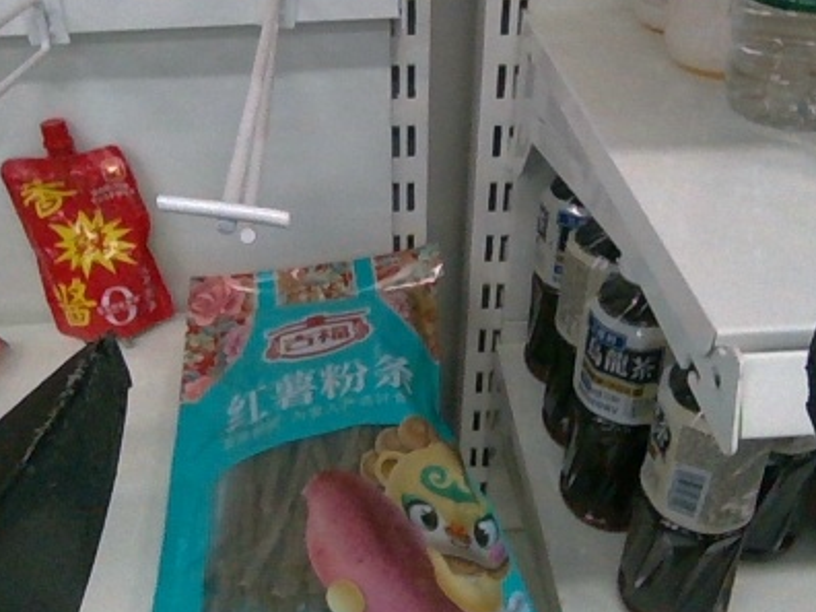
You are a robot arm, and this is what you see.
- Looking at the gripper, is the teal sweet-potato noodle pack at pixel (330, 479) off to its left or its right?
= left
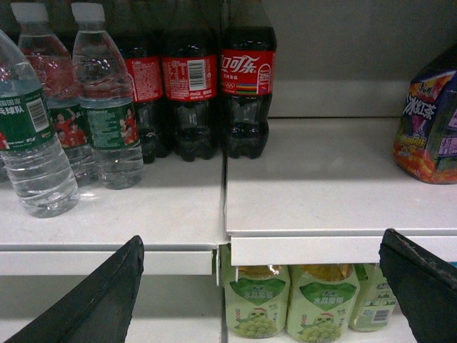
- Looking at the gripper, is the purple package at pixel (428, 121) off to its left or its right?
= right
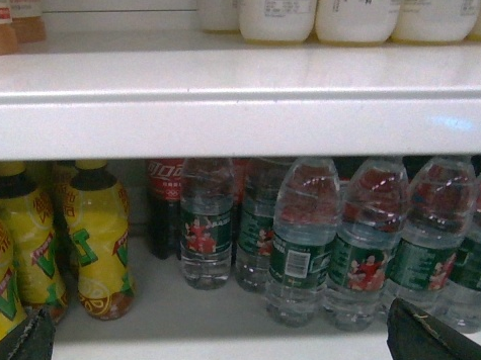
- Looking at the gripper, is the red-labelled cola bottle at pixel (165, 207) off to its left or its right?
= left
